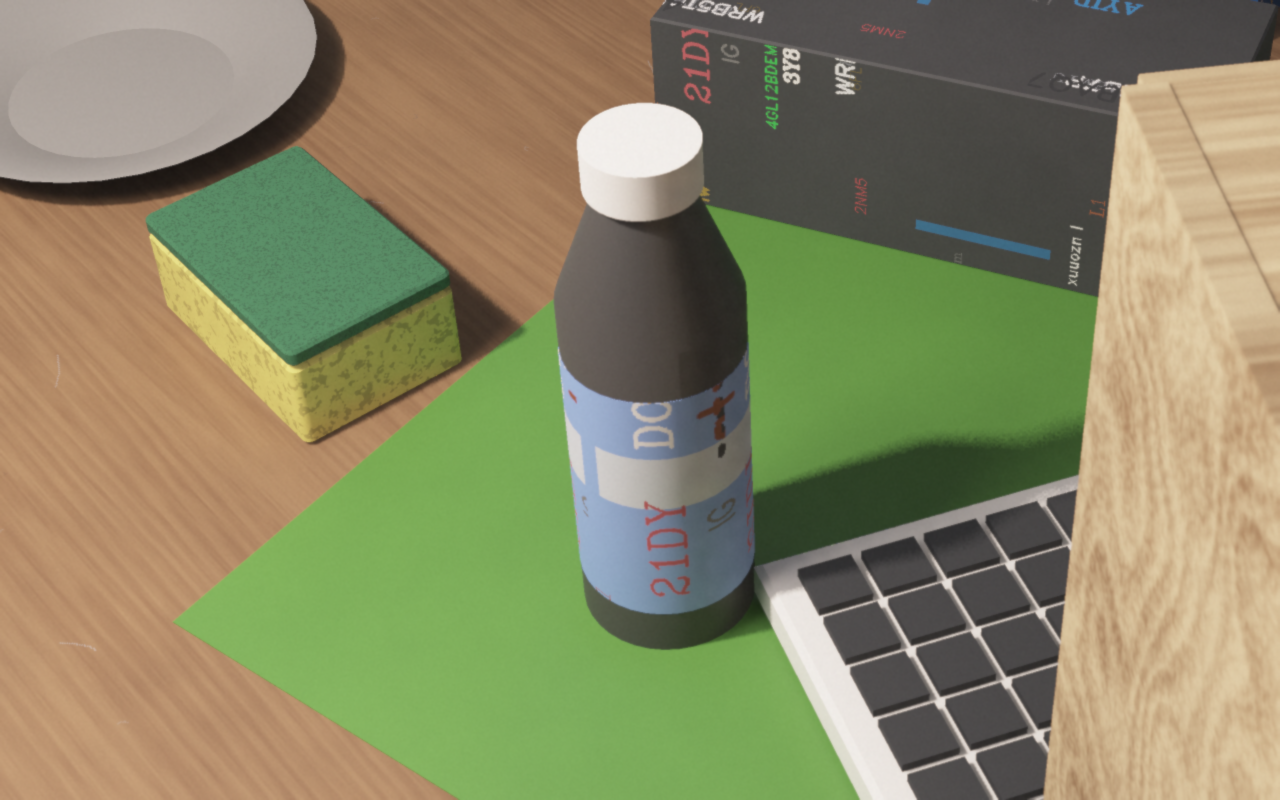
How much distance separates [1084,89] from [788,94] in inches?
3.80

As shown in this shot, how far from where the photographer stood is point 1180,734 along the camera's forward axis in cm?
36.9

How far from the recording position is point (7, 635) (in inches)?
25.09

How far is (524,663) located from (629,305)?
127mm

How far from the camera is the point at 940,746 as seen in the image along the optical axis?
56.7 cm

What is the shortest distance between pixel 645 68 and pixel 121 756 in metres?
0.349

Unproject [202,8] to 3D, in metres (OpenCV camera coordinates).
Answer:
(-0.170, -0.152, 0.862)

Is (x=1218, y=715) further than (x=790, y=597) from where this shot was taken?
No

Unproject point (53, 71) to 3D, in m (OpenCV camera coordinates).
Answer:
(-0.224, -0.125, 0.845)

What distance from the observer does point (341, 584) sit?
0.644 meters

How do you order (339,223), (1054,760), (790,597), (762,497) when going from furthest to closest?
(339,223) → (762,497) → (790,597) → (1054,760)

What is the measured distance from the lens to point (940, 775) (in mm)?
561

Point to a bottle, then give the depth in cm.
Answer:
[656,387], 55.2 cm

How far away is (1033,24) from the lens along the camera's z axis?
2.325ft

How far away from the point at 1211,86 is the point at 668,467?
236mm

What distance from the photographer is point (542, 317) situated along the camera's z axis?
0.728 metres

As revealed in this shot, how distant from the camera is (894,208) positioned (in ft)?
2.400

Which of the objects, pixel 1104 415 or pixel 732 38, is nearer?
pixel 1104 415
